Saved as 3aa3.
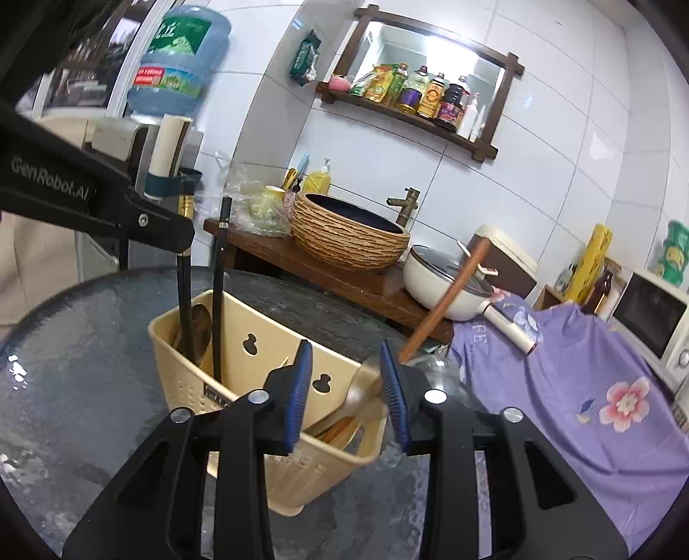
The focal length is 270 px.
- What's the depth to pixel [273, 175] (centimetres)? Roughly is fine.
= 100
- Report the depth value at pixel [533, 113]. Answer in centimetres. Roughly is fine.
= 75
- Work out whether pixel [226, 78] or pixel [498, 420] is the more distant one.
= pixel [226, 78]
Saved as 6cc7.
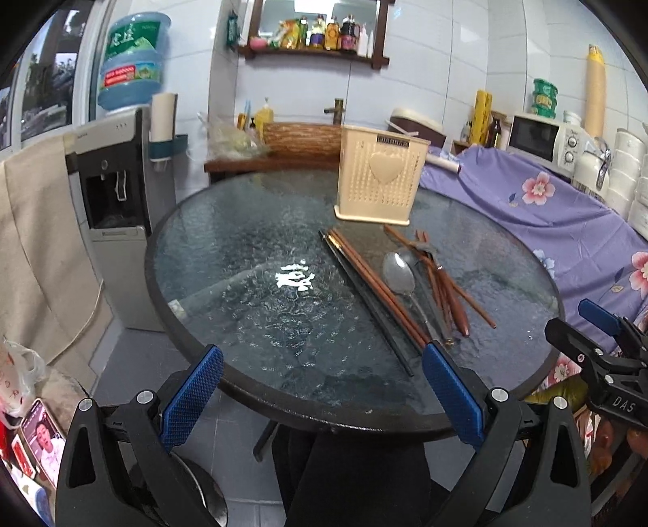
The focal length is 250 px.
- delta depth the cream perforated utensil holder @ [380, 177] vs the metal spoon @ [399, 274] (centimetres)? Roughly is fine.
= 11
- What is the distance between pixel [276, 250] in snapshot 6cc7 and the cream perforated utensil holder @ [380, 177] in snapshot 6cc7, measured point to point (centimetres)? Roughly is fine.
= 20
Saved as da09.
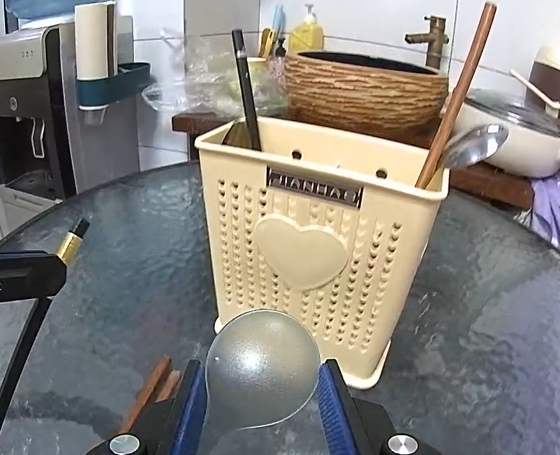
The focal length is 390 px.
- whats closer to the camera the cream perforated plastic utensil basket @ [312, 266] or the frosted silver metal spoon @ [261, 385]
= frosted silver metal spoon
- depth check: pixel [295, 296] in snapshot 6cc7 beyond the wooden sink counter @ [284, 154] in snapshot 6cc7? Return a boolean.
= false
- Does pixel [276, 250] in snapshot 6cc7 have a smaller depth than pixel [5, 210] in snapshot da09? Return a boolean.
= true
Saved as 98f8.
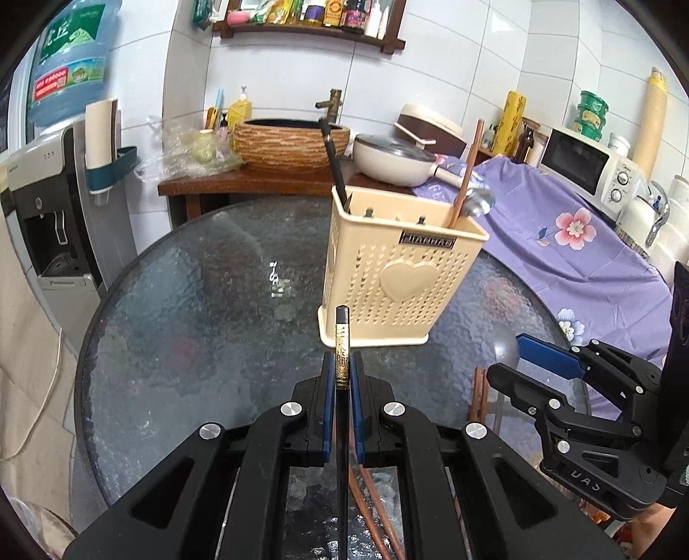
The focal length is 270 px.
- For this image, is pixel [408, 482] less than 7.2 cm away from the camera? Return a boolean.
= true
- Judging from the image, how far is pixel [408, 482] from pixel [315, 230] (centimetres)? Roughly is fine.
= 47
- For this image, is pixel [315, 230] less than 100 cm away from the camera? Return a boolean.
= true
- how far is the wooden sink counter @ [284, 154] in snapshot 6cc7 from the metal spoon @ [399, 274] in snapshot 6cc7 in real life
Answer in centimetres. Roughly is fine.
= 82
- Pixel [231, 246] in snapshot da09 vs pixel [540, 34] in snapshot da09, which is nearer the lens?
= pixel [231, 246] in snapshot da09
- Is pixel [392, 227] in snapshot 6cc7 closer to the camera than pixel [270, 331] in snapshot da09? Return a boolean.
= false
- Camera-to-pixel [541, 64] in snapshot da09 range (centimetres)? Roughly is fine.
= 74
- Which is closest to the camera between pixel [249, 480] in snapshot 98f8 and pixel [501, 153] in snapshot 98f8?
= pixel [249, 480] in snapshot 98f8
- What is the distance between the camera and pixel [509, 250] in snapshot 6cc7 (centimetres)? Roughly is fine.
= 41
